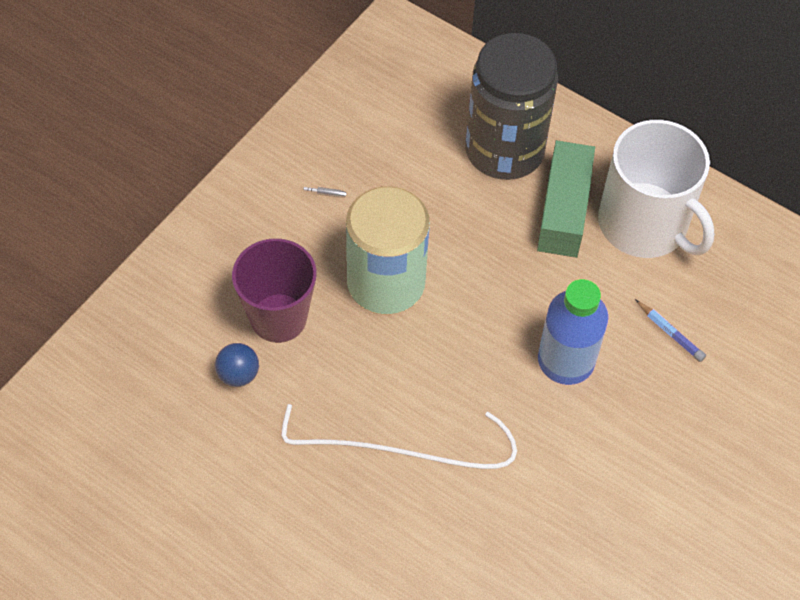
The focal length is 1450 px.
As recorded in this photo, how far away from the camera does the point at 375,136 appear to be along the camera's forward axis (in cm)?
146.0

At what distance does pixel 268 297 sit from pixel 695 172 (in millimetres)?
418

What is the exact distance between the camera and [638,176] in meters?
1.422

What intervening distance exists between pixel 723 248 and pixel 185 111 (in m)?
1.313

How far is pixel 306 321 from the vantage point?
4.398ft

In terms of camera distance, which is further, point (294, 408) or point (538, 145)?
point (538, 145)

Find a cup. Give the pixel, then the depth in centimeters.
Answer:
(275,285), 134.8 centimeters

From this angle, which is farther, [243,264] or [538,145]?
[538,145]

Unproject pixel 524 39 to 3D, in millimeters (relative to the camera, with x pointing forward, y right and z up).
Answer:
(1351, 116, 243)

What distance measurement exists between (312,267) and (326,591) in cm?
28.3

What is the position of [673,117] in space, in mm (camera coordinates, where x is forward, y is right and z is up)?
(1775, 335, 223)

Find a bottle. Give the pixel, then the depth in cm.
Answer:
[573, 333], 124.8 cm

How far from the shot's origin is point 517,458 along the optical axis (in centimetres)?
128.3

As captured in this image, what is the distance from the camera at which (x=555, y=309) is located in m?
1.256

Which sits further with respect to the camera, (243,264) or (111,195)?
(111,195)

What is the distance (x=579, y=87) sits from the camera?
1843 millimetres

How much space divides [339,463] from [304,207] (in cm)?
27.4

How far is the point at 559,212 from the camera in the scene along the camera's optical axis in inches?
53.83

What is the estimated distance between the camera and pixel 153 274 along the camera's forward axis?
137.1 centimetres
